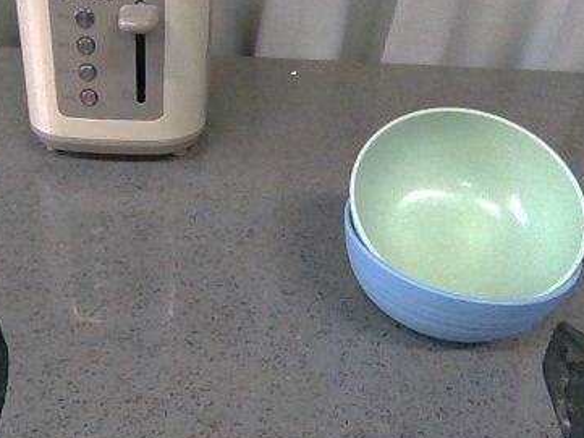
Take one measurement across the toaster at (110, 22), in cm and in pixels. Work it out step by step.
True size ≈ 14.3 cm
Edges: (18, 19), (209, 26)
Apparent size = √((209 − 18)² + (26 − 19)²) = 191 px
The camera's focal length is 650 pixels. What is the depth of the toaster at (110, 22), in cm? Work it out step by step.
Distance = focal length × true size ÷ apparent size = 650 × 14.3 ÷ 191 = 48.7 cm
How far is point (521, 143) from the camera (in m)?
0.396
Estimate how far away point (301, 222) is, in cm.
47.9
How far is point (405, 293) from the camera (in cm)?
34.0
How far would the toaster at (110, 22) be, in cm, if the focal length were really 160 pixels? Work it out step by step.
Distance = focal length × true size ÷ apparent size = 160 × 14.3 ÷ 191 = 12.0 cm
